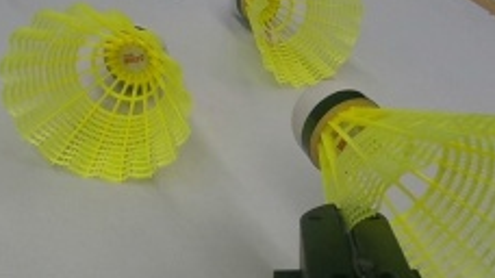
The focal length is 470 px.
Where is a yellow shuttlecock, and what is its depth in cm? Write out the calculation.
Position in the image: (96, 98)
Opposite edges: (64, 165), (128, 20)
Size in the image = sqrt((128 - 64)^2 + (165 - 20)^2) = 158 px
Actual size ≈ 6.2 cm
Depth = focal length * actual size / size in the image = 470 * 6.2 / 158 = 18.4 cm
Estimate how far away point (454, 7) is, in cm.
38.5
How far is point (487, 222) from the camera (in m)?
0.124
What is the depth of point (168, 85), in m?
0.192
